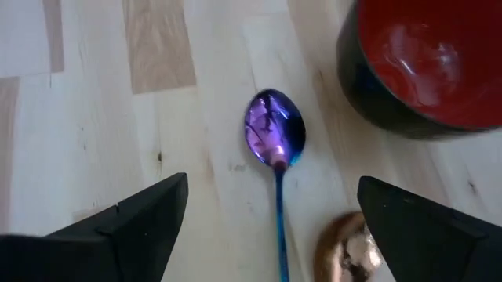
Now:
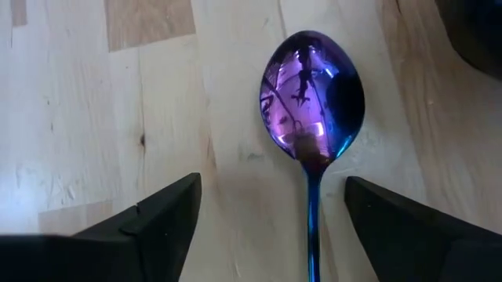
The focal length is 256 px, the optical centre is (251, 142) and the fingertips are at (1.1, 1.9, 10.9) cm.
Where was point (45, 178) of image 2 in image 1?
[79, 186]
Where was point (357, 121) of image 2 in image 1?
[301, 145]
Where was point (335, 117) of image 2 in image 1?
[289, 142]
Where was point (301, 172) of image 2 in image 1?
[271, 175]
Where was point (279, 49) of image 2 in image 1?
[253, 100]
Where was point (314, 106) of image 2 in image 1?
[276, 135]
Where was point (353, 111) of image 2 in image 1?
[299, 139]
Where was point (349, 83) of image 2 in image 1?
[296, 122]
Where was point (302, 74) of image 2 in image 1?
[266, 115]
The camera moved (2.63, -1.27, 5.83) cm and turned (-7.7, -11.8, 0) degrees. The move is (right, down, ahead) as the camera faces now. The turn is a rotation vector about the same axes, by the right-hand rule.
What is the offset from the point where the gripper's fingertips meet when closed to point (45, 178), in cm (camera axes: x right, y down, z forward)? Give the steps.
In image 1: (79, 186)
Lens distortion: small
Corrected for the turn = (79, 186) rotated by (7.7, 11.8, 0) degrees = (149, 148)
Shift in x = 149 - 45 = 104 px
Pixels from centre = 149 - 251 = -102 px
Depth = (focal length · move right - pixels from centre · move ahead) / shift = (256 · 2.63 - (-102) · 5.83) / 104 = (673.28 - (-594.66)) / 104 = 1267.94 / 104 = 12.2 cm
Right of the camera = (x - centre x) · depth / focal length = (45 - 251) · 12.2 / 256 = -9.8 cm
Down from the camera = (y - centre y) · depth / focal length = (178 - 142) · 12.2 / 256 = 1.7 cm
Offset = (right, down, depth) - fingertips = (-9.8, 1.7, 12.2) - (1.1, 1.9, 10.9) = (-10.9, -0.2, 1.3) cm
Is that point where the fingertips would close? no
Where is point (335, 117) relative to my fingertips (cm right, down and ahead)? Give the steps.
In image 1: (289, 142)
Lens distortion: small, but the point shifts too little to triangulate reliably
Depth ≈ 10.1 cm
Right of the camera = (x - centre x) · depth / focal length = (335 - 251) · 10.1 / 256 = 3.3 cm
Down from the camera = (y - centre y) · depth / focal length = (117 - 142) · 10.1 / 256 = -1.0 cm
Offset = (right, down, depth) - fingertips = (3.3, -1.0, 10.1) - (1.1, 1.9, 10.9) = (2.2, -2.9, -0.8) cm
Is that point where the fingertips would close? no
